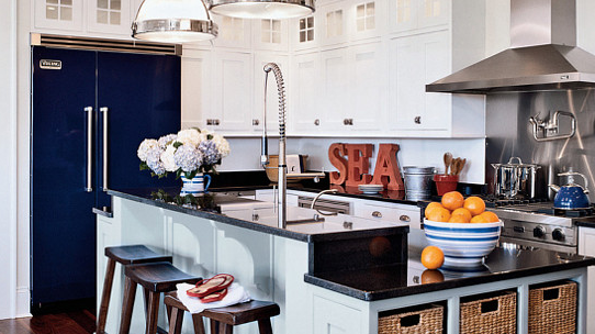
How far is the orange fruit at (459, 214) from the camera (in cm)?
257.4
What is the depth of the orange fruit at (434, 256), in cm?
244.9
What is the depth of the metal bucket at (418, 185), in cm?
505.5
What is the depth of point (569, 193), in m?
3.98
